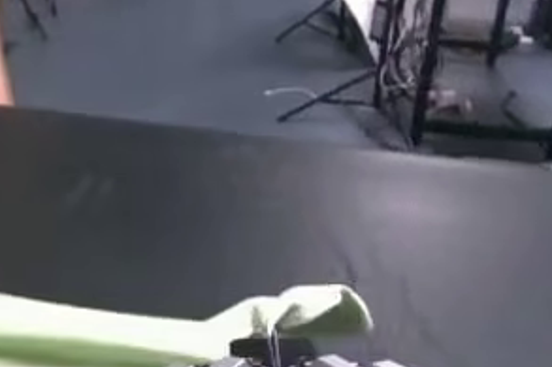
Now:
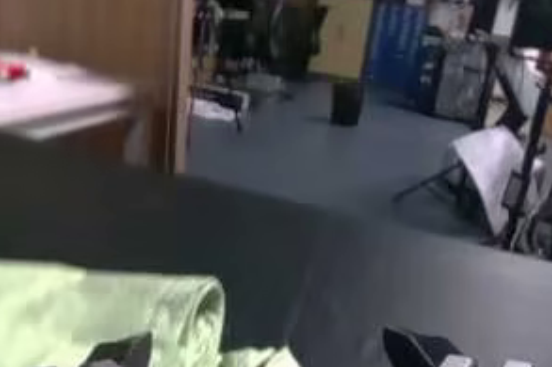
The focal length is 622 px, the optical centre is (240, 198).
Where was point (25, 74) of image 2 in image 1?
out of view
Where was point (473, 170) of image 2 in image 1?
[350, 0]
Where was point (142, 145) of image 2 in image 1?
out of view
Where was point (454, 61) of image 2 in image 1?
out of view
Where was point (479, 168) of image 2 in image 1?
out of view
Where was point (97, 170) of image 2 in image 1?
out of view
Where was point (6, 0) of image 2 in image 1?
out of view
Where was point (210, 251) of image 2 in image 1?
out of view
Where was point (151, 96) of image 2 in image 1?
out of view
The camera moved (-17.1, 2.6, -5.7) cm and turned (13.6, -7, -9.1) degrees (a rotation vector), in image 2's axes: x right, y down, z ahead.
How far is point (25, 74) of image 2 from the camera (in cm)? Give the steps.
Match in image 1: out of view, so can't triangulate
Estimated depth ≈ 110.3 cm
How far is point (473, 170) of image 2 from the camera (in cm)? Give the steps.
Match in image 1: (350, 0)
Lens distortion: small
Without the rotation = (350, 0) rotated by (-13.6, 7, 9.1) degrees = (442, 175)
Disparity in x = 442 - 473 = -31 px
Pixels from centre = 442 - 240 = 202 px
Depth = (focal length × move right - pixels from centre × move ahead) / disparity = (622 × (-17.1) - 202 × (-5.7)) / (-31) = (-10636.2 - (-1151.4)) / (-31) = -9484.8 / (-31) = 306.0 cm
